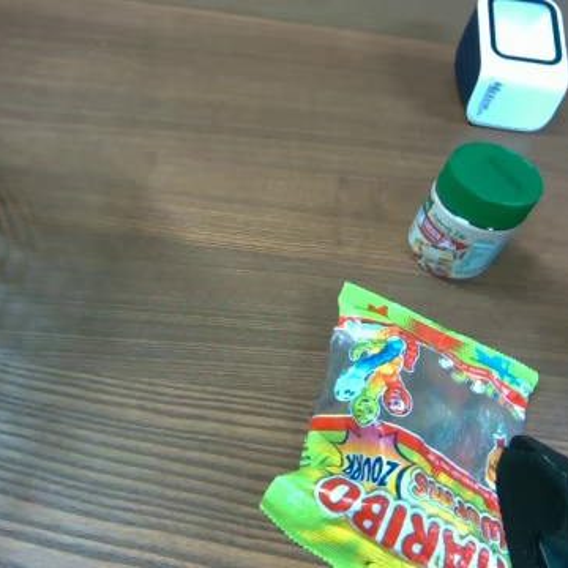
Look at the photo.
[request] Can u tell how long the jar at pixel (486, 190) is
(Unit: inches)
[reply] about 4.0 inches
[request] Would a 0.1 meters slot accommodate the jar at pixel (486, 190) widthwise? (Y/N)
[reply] Y
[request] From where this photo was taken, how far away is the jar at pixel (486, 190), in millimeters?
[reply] about 339 millimeters
